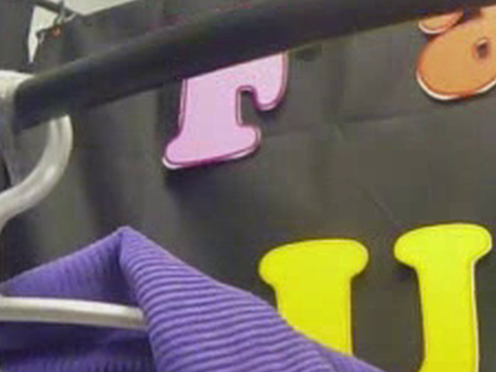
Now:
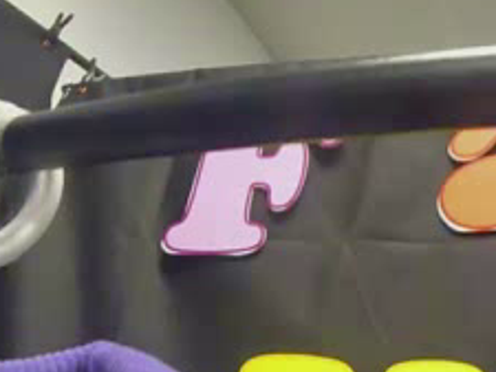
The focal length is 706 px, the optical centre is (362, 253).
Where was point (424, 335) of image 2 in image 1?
[425, 203]
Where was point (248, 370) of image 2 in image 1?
[267, 264]
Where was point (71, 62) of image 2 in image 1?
[40, 8]
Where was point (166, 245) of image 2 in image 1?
[168, 160]
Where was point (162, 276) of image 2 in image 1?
[168, 189]
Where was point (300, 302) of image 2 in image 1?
[304, 190]
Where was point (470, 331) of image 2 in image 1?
[468, 193]
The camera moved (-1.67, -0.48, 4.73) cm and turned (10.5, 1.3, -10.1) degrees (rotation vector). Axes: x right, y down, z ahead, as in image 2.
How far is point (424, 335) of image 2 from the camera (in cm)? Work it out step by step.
Match in image 1: (425, 203)
Lens distortion: too large to triangulate
Depth by eye ~ 89.1 cm
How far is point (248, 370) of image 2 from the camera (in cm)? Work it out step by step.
Match in image 1: (267, 264)
Lens distortion: too large to triangulate
Depth by eye ~ 93.2 cm
